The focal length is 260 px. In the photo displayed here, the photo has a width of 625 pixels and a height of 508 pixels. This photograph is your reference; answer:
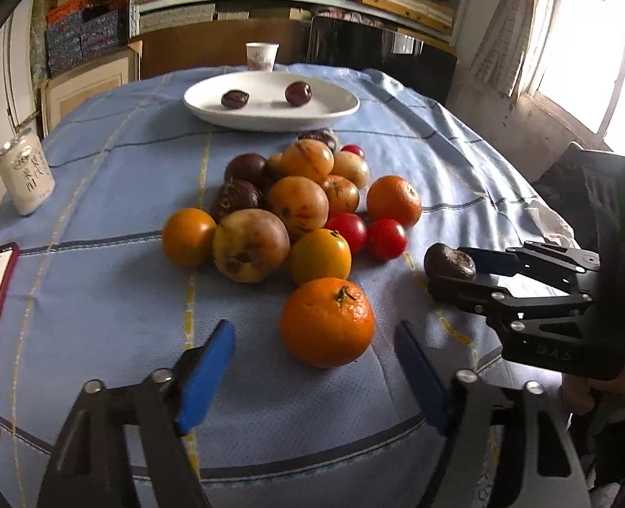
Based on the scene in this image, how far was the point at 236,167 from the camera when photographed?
189mm

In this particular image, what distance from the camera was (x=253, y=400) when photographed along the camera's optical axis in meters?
0.110

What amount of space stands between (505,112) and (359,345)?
168.8 cm

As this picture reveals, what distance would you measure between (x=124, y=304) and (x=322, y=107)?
1.240ft

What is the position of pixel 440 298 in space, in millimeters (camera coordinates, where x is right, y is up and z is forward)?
(84, -29, 155)

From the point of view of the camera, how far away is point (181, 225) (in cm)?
14.1

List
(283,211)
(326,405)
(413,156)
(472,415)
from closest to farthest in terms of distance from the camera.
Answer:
(472,415), (326,405), (283,211), (413,156)

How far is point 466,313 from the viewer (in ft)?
0.515

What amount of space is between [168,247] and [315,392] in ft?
0.384

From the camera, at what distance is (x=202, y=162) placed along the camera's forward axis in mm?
238

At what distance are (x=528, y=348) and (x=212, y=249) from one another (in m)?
0.180

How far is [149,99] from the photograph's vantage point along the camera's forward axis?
0.365 m

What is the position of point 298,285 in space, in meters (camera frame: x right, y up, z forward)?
(-0.008, -0.018, 0.152)

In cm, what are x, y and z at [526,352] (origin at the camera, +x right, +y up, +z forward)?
(10.1, -4.6, 8.5)

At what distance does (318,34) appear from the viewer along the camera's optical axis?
956 millimetres

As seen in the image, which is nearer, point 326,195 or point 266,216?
point 266,216

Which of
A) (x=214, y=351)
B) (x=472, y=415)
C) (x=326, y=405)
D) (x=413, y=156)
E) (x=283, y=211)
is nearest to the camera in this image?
(x=472, y=415)

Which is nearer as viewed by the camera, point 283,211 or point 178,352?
point 178,352

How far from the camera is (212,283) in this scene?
15.5 cm

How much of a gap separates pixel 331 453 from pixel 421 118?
49.2cm

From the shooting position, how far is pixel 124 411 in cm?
5.3

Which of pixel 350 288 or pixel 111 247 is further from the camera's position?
pixel 111 247

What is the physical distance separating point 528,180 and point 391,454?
158.8 centimetres
